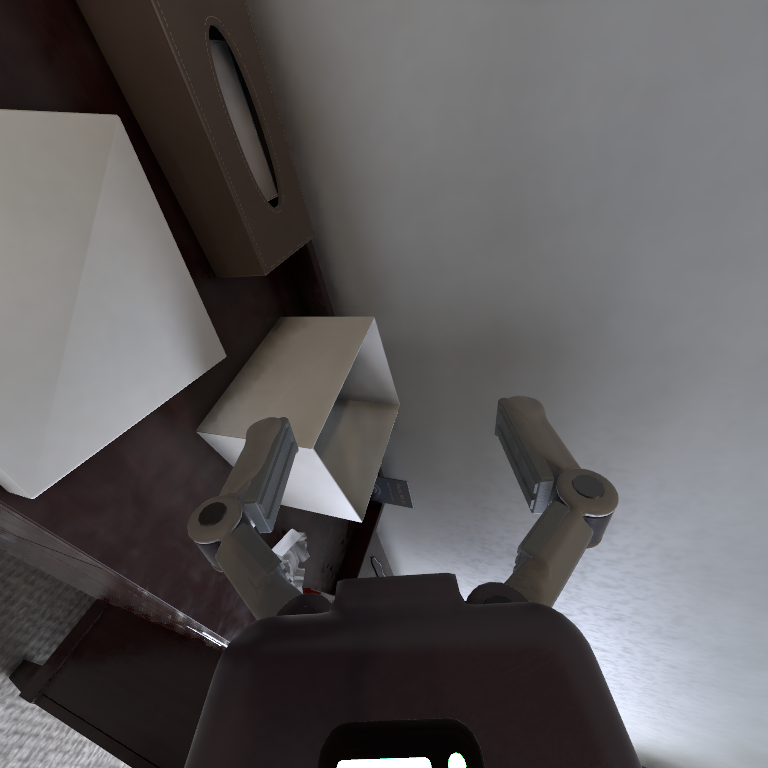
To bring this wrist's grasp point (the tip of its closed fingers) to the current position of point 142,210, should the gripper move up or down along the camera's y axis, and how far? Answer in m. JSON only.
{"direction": "up", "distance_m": 0.168}

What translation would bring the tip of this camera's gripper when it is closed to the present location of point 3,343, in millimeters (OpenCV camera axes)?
(-256, -40, 108)

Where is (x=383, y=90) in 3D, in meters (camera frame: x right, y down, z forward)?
(-0.001, -0.341, 0.398)

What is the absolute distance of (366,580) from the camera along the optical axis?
6.1 cm

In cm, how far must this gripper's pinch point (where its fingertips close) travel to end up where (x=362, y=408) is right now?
52.2

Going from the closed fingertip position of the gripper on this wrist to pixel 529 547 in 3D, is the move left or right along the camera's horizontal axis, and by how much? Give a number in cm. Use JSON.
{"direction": "right", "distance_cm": 2.7}

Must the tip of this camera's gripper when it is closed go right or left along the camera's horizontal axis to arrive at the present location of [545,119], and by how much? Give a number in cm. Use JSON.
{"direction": "right", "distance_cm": 17.2}

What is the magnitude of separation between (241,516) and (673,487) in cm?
84.2

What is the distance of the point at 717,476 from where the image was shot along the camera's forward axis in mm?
613

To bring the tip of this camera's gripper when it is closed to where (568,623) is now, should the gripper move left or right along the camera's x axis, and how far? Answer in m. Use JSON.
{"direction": "right", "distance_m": 0.024}

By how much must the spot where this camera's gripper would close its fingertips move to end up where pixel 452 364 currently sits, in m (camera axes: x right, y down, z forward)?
(0.122, -0.049, 0.509)

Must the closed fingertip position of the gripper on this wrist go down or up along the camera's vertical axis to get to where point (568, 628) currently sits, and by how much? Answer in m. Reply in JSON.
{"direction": "down", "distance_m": 0.022}

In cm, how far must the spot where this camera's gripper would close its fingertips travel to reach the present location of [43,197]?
30.8

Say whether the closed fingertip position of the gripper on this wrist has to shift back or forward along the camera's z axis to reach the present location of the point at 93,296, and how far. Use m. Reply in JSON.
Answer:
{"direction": "forward", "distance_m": 0.155}

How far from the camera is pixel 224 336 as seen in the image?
439 mm

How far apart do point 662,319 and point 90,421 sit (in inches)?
25.90

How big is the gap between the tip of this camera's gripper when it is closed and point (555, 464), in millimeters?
52

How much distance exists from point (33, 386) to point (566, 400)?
0.675 m

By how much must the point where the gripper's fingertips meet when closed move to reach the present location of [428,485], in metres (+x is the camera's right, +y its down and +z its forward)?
(0.116, 0.258, 0.798)

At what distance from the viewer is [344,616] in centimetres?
5.5
